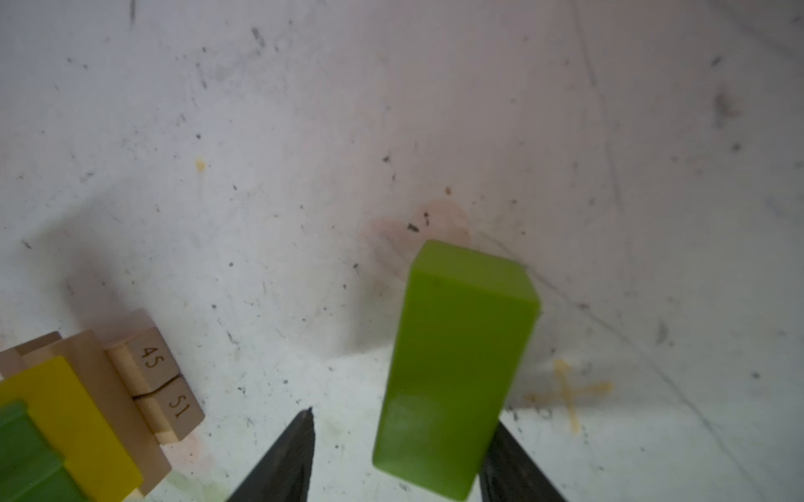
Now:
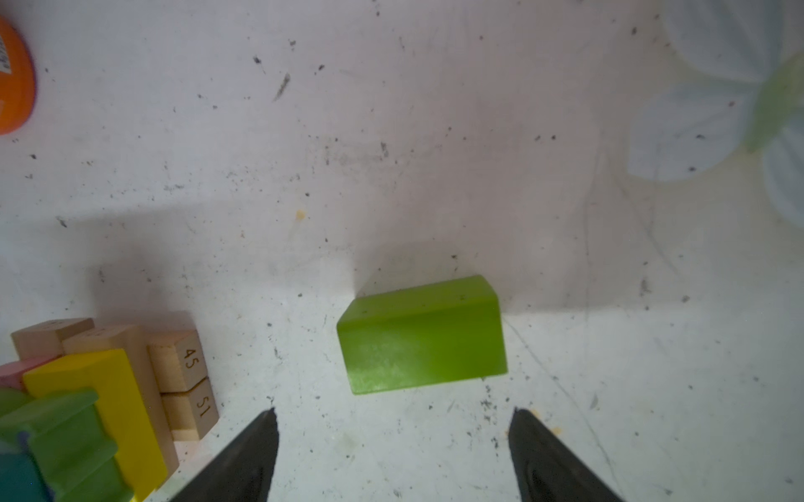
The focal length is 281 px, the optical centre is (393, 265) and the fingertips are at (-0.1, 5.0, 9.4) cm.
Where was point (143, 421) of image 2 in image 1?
[102, 427]
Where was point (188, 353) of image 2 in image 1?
[147, 351]
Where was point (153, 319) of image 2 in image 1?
[119, 323]
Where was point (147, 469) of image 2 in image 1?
[113, 478]
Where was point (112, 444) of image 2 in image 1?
[56, 454]
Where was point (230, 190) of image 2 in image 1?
[130, 160]
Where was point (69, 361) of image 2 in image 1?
[18, 375]
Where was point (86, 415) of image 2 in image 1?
[18, 427]
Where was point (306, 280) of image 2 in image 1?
[231, 245]
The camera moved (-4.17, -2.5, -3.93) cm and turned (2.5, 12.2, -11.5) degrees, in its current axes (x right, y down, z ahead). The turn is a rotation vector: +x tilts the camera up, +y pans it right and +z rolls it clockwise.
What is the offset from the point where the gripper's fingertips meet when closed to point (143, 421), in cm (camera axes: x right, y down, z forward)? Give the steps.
Match in image 1: (102, 427)
Lens distortion: small
With the camera's turn undone = (102, 427) rotated by (-2.5, -12.2, 11.5) degrees = (-116, 411)
Shift in x = -116 − 143 = -259 px
Pixels from centre = -116 − 393 = -509 px
Depth = (focal length × move right − pixels from centre × move ahead) ÷ shift = (281 × (-4.17) − (-509) × (-3.93)) ÷ (-259) = (-1171.77 − 2000.37) ÷ (-259) = -3172.14 ÷ (-259) = 12.2 cm
Right of the camera ≈ -10.9 cm
Down from the camera ≈ 6.3 cm
Offset = (right, down, depth) − fingertips = (-10.9, 6.3, 12.2) − (-0.1, 5.0, 9.4) = (-10.8, 1.3, 2.8) cm
Is that point where the fingertips would close? no
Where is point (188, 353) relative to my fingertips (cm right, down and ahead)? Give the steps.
Match in image 1: (147, 351)
Lens distortion: small
With the camera's turn undone = (147, 351) rotated by (-2.5, -12.2, 11.5) degrees = (-9, 317)
Shift in x = -9 − 188 = -197 px
Pixels from centre = -9 − 393 = -402 px
Depth = (focal length × move right − pixels from centre × move ahead) ÷ shift = (281 × (-4.17) − (-402) × (-3.93)) ÷ (-197) = (-1171.77 − 1579.86) ÷ (-197) = -2751.63 ÷ (-197) = 14.0 cm
Right of the camera ≈ -10.2 cm
Down from the camera ≈ 4.1 cm
Offset = (right, down, depth) − fingertips = (-10.2, 4.1, 14.0) − (-0.1, 5.0, 9.4) = (-10.1, -0.9, 4.6) cm
Is that point where the fingertips would close? no
